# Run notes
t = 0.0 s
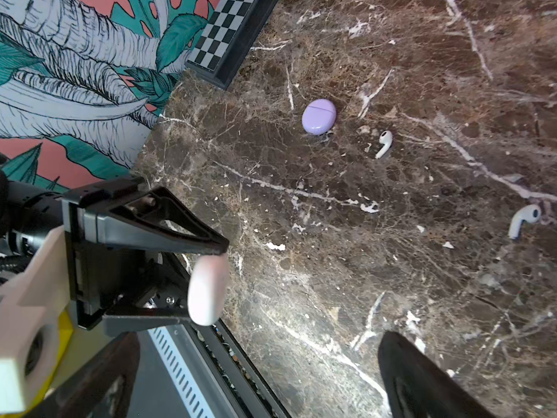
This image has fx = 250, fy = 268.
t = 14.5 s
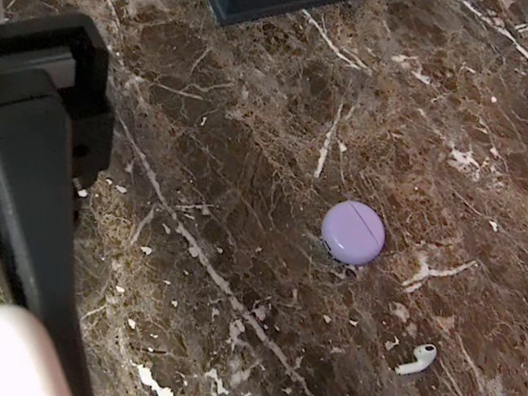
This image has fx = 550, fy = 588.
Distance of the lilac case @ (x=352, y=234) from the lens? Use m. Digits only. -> 0.430
